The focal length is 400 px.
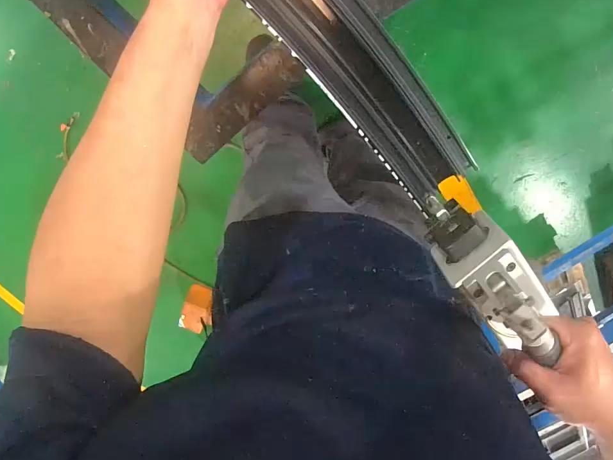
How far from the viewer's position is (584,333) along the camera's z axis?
26.0 centimetres

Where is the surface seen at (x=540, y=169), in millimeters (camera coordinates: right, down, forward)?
(828, -241, 1234)

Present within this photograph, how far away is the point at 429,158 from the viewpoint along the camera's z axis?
39.3 centimetres

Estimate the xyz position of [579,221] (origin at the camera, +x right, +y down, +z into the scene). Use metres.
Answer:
(1.130, -0.069, 1.367)

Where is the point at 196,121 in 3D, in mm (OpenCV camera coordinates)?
(-121, -119, 410)

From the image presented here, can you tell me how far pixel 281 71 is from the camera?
37.6cm

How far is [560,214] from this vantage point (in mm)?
1345

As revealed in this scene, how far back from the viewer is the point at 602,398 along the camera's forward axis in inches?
9.22

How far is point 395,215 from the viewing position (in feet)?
2.20

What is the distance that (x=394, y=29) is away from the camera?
1.05m

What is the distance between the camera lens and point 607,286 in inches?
62.39

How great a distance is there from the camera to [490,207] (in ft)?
4.61
